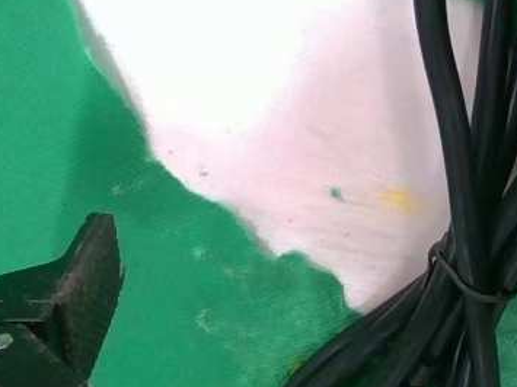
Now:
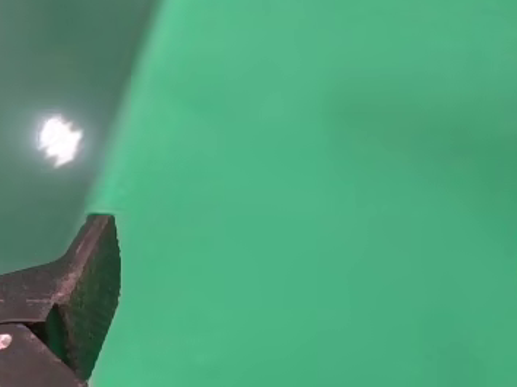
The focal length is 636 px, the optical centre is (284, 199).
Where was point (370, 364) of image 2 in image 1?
out of view
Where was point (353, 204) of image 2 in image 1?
out of view
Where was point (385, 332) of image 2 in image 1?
out of view
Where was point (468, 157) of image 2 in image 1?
out of view
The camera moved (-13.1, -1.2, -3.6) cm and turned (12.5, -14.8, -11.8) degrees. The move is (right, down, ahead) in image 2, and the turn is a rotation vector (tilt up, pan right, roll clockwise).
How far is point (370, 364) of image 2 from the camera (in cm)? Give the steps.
In image 1: out of view, so can't triangulate
Depth ≈ 27.7 cm
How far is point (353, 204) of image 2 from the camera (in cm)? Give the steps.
In image 1: out of view, so can't triangulate
Depth ≈ 27.4 cm
